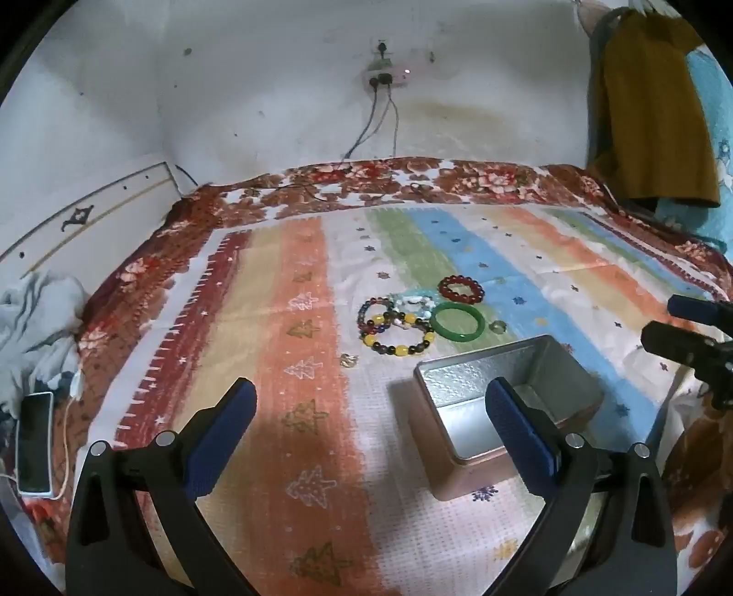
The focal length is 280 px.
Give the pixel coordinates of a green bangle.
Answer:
[458,322]

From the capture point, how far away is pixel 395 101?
933 millimetres

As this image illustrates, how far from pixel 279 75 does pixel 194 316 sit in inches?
40.45

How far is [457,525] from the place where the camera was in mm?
154

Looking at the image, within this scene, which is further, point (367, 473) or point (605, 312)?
point (605, 312)

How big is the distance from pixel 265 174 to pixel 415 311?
996 mm

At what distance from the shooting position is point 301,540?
0.475 ft

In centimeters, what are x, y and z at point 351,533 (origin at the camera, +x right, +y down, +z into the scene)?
(-1.4, 16.5, 15.2)

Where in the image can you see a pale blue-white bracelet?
(415, 303)

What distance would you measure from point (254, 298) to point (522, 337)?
0.398m

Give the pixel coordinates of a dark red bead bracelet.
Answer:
(461,290)

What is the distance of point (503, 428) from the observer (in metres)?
0.087

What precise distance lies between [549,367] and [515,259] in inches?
13.16

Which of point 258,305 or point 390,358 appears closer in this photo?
point 390,358

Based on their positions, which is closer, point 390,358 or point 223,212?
point 390,358

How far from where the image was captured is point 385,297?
41.8 centimetres

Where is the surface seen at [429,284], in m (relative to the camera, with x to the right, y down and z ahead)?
(0.093, -0.029, 0.443)

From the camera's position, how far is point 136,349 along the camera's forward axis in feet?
1.009

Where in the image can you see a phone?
[35,443]

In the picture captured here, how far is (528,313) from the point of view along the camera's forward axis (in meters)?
0.368

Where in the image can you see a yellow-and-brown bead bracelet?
(400, 336)

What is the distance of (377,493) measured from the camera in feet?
0.595

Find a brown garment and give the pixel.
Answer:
(655, 110)
